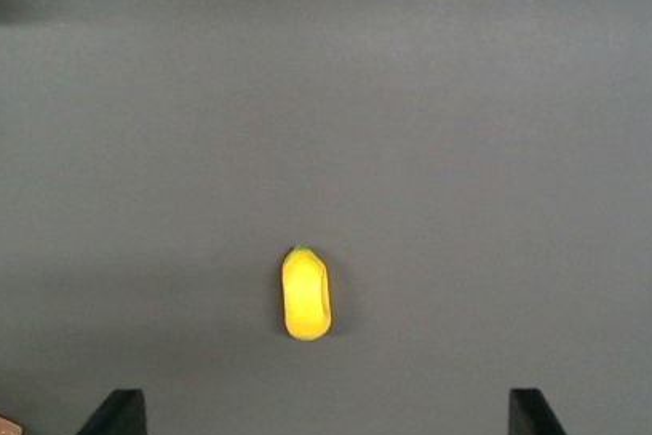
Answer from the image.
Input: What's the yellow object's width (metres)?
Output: 0.039 metres
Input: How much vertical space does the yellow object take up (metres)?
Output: 0.047 metres
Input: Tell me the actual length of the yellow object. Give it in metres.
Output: 0.085 metres
